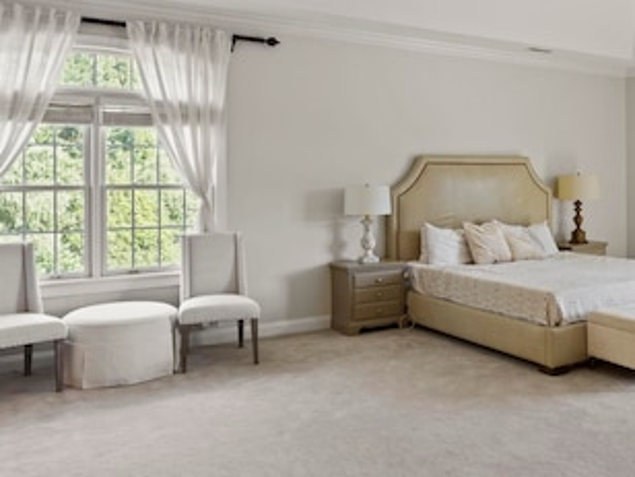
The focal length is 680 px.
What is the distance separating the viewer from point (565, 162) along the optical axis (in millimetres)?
7527

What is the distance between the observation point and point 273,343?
5887 millimetres

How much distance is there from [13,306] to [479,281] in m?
3.28

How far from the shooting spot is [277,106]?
19.8 feet

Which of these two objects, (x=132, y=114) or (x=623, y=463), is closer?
(x=623, y=463)

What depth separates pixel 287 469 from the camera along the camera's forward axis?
346 cm

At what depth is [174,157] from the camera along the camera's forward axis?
5623 millimetres

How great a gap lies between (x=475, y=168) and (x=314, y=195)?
5.78 feet

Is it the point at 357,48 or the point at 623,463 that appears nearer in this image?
the point at 623,463

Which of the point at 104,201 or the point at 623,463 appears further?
the point at 104,201

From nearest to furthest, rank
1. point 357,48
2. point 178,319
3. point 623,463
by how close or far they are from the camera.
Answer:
point 623,463, point 178,319, point 357,48

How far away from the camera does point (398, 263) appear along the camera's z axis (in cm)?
629

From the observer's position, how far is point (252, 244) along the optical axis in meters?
6.01

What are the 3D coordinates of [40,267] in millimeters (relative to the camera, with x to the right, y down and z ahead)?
(-1990, 186, 5564)

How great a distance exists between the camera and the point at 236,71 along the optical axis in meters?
5.85

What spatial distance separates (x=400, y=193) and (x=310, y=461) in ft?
11.2

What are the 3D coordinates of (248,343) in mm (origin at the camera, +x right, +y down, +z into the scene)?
(-528, 850, 5950)

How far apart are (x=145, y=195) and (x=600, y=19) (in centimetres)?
463

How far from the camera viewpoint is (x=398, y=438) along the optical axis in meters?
3.72

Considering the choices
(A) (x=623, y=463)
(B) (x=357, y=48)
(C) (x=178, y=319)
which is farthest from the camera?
(B) (x=357, y=48)

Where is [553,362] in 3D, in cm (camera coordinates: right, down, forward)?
(163, 86, 460)

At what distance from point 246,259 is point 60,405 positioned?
1864 mm

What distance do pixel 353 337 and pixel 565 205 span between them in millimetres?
3270
